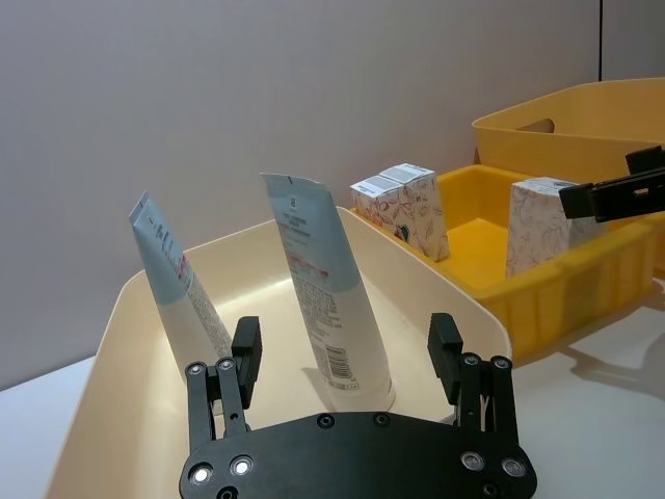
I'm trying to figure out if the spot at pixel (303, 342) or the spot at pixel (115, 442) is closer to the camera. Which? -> The spot at pixel (115, 442).
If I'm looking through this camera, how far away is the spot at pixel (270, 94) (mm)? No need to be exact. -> About 431 mm.
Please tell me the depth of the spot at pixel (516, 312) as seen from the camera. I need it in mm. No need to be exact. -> Maybe 272 mm.
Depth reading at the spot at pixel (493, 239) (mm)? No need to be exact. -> That's 463 mm.
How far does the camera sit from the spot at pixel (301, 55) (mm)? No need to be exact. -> 427 mm from the camera.
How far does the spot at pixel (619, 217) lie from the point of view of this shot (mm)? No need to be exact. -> Roughly 209 mm.
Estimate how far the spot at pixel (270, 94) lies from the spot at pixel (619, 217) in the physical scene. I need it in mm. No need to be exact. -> About 341 mm.
